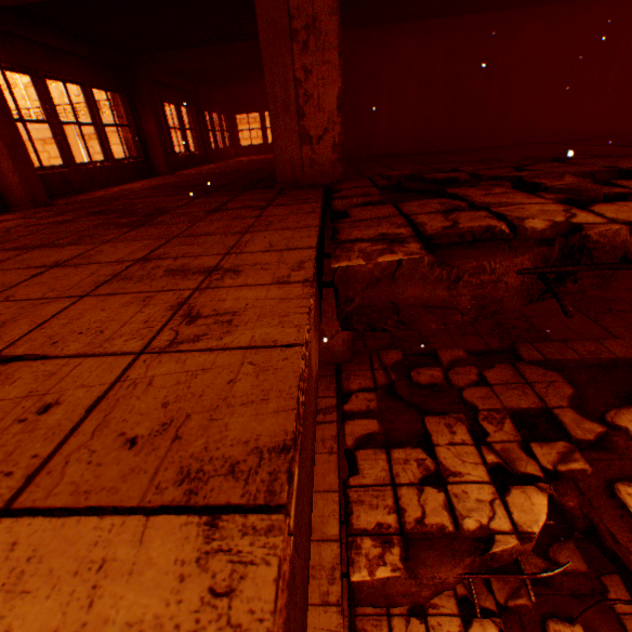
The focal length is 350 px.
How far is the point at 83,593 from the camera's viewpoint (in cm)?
51

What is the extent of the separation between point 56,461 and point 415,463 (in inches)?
162

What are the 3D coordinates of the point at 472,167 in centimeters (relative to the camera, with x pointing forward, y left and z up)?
(493, -218, 206)

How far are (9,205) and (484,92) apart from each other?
997 cm

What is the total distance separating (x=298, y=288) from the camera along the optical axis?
5.05ft

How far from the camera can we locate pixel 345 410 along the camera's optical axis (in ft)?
16.7

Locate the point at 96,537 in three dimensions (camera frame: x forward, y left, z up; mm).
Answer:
(586, 382, -386)

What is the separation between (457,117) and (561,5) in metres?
2.75

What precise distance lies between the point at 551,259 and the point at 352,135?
27.5ft

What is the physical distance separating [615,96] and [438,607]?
37.9 ft

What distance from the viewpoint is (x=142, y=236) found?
2.81 m

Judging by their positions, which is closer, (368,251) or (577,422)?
(368,251)

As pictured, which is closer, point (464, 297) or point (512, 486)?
point (464, 297)

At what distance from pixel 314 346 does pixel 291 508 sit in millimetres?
761

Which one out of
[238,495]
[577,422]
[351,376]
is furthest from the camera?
[351,376]

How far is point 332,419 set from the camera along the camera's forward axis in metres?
4.96

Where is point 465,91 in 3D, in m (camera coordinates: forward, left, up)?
(8.57, -3.60, 5.38)

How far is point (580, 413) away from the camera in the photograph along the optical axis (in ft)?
15.5

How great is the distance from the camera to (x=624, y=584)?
10.2 ft

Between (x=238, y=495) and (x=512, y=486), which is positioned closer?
(x=238, y=495)

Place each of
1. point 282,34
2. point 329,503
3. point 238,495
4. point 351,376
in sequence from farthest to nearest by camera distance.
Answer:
point 351,376 > point 282,34 > point 329,503 > point 238,495

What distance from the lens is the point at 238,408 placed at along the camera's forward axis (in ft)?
2.81

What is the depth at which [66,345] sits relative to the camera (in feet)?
4.04
